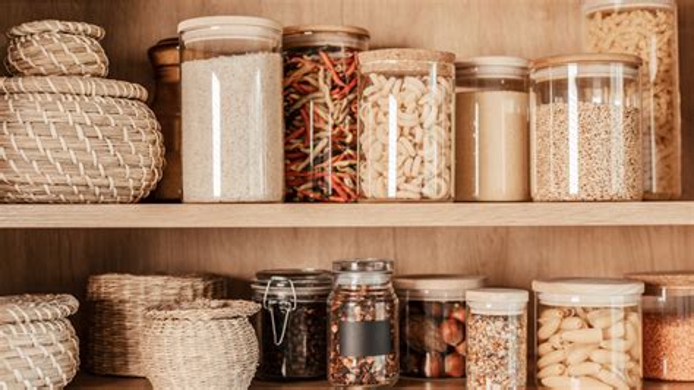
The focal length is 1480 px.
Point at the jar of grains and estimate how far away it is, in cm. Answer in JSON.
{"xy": [232, 110], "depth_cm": 146.8}
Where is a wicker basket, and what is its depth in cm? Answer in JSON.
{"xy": [129, 314], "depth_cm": 156.9}
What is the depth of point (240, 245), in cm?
169.0
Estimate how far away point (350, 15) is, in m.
1.68
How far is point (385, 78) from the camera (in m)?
1.50
